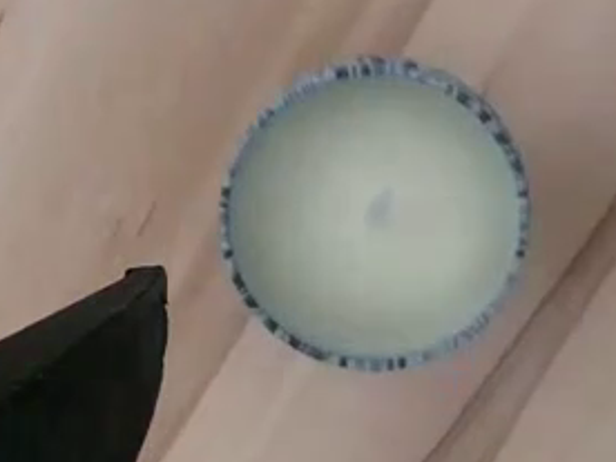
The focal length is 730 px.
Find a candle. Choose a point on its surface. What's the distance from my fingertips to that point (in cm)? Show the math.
Where the fingertips would meet: at (436, 308), depth ~ 11.0 cm
Candle: at (376, 186), depth ~ 13.8 cm
Ahead = object depth - fingertip depth = 13.8 - 11.0 = 2.8 cm
Right of the fingertips ~ -0.9 cm
Down from the fingertips ~ -1.8 cm
Distance = sqrt(ahead**2 + right**2 + down**2) = sqrt(2.8**2 + (-0.9)**2 + (-1.8)**2) = 3.4 cm
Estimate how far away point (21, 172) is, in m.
0.172
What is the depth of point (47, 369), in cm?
7.3
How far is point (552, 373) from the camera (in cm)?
17.5
